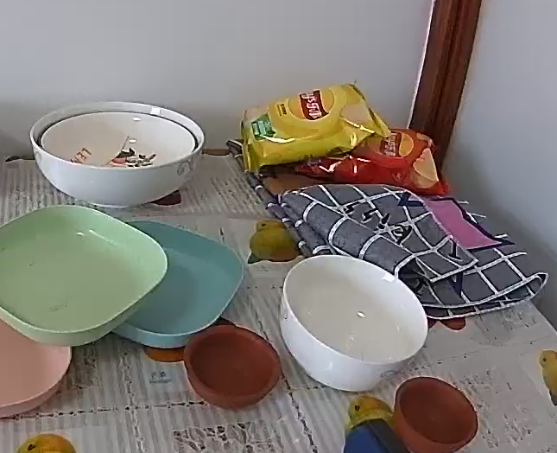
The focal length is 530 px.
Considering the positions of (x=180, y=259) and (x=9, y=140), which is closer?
(x=180, y=259)

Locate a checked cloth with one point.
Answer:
[401,233]

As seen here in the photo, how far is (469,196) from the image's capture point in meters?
0.845

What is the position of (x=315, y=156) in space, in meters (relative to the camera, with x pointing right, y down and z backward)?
(0.048, -0.087, -0.663)

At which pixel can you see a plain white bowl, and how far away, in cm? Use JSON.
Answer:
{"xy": [351, 320], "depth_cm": 44.9}

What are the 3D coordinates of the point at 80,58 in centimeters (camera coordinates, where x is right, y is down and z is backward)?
(-24.2, -22.1, -62.5)

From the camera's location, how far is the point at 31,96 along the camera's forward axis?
24.36 inches

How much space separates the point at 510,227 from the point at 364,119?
30.7 centimetres

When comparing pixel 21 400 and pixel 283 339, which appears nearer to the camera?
pixel 21 400

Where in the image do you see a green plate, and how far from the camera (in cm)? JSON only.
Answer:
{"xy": [61, 271], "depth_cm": 40.4}

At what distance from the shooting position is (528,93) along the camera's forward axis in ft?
2.342

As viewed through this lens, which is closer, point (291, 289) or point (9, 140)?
point (291, 289)

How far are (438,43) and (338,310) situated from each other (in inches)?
21.97

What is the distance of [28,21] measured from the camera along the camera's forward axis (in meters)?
0.571

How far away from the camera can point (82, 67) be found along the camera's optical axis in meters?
0.632

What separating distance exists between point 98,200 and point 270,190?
0.212 metres

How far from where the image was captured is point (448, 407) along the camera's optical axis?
394mm

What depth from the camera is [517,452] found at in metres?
0.392

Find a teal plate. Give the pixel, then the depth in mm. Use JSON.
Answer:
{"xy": [187, 290], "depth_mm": 465}

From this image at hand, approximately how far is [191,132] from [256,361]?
0.325 m

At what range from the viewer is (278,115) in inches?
26.62
